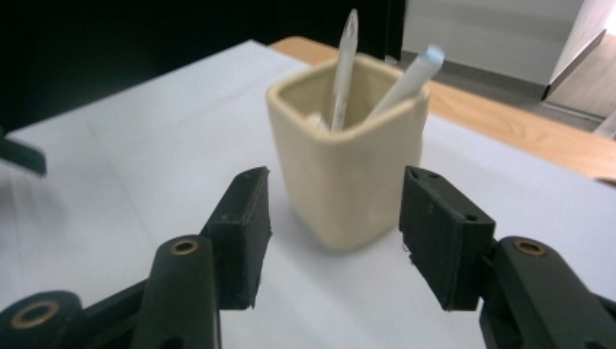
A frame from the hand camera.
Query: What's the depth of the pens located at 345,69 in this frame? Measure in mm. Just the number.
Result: 213
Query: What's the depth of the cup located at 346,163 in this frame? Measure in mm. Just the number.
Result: 168
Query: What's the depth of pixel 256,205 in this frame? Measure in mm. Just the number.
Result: 83
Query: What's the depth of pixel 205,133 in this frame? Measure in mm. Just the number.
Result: 371
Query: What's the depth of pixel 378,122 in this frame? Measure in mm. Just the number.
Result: 163
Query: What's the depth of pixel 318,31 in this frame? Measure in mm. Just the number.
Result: 1221
